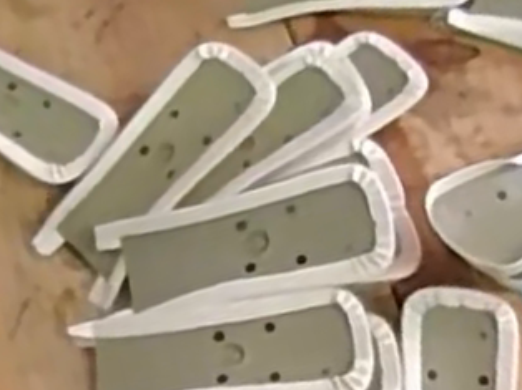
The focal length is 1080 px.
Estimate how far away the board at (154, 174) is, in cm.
45.4
